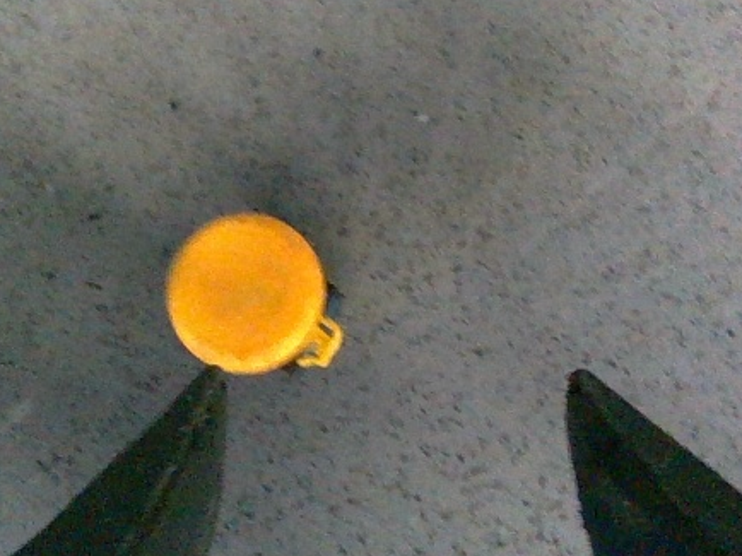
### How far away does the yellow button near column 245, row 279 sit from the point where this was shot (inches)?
6.2 inches

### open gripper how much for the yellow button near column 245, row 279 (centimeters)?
3.7 centimeters

